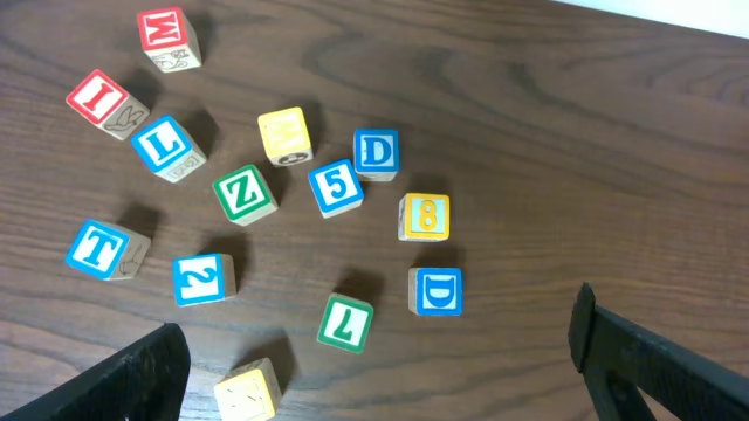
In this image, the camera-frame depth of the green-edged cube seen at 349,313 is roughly 24.5 centimeters.
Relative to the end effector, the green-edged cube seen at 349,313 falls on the left.
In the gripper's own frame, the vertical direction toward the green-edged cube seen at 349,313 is down.
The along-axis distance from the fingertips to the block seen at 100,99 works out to 18.3 centimeters.
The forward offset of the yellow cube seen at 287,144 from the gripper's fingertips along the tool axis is 18.1 centimeters.
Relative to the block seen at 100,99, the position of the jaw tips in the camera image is lower.
